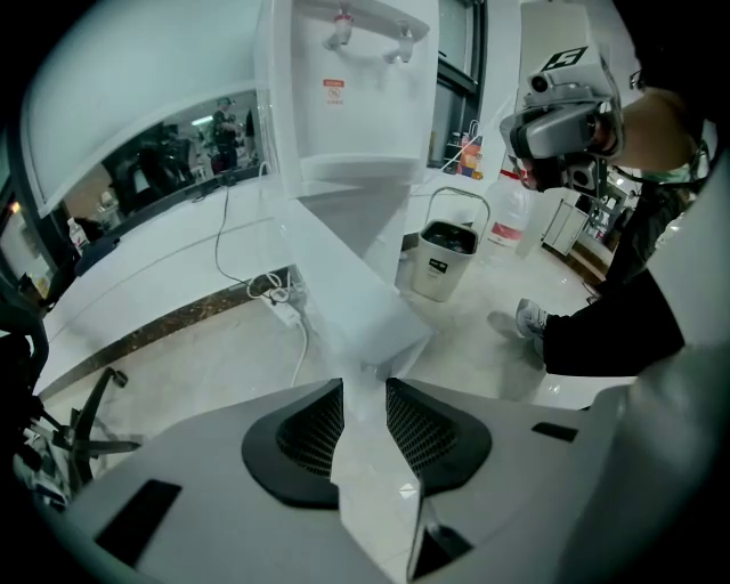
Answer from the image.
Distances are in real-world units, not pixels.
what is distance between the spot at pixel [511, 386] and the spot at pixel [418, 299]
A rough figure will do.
44cm

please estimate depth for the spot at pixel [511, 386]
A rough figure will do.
40cm

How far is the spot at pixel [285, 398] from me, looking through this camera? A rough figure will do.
7cm

